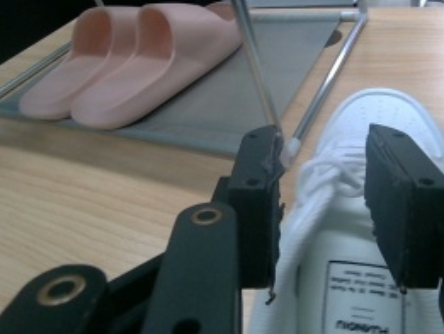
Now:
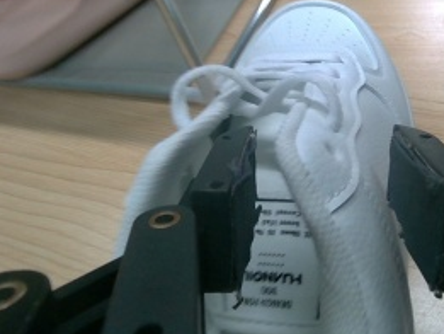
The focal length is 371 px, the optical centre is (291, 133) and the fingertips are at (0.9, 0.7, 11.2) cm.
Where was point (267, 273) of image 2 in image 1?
[360, 324]
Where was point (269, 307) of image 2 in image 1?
out of view
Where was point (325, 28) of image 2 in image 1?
[394, 116]
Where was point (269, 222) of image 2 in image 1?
[360, 282]
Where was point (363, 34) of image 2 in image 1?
[426, 124]
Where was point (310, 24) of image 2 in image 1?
[381, 112]
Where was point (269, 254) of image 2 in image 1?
[361, 309]
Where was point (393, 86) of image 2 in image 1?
out of view
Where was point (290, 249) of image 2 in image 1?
[378, 306]
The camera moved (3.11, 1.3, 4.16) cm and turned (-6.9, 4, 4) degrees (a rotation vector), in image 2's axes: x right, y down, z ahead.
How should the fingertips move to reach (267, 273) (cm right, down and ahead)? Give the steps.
Same point in image 1: (360, 324)
Lens distortion: small
Without the rotation = (360, 324) rotated by (6.9, -4, -4) degrees = (341, 265)
Parallax in x = 341 - 267 = 74 px
Pixels from centre = 341 - 291 = 50 px
Depth = (focal length * move right - pixels from centre * move ahead) / parallax = (371 * 3.11 - 50 * 4.16) / 74 = (1153.81 - 208) / 74 = 945.81 / 74 = 12.8 cm
Right of the camera = (x - centre x) * depth / focal length = (267 - 291) * 12.8 / 371 = -0.8 cm
Down from the camera = (y - centre y) * depth / focal length = (273 - 133) * 12.8 / 371 = 4.8 cm
Offset = (right, down, depth) - fingertips = (-0.8, 4.8, 12.8) - (0.9, 0.7, 11.2) = (-1.7, 4.1, 1.6) cm
Between the fingers? no
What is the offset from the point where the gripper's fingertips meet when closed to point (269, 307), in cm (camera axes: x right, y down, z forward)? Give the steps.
Same point in image 1: out of view, so can't triangulate
Estimated depth: about 12.1 cm
Right of the camera = (x - centre x) * depth / focal length = (269 - 291) * 12.1 / 371 = -0.7 cm
Down from the camera = (y - centre y) * depth / focal length = (307 - 133) * 12.1 / 371 = 5.7 cm
Offset = (right, down, depth) - fingertips = (-0.7, 5.7, 12.1) - (0.9, 0.7, 11.2) = (-1.6, 5.0, 0.9) cm
Between the fingers? no
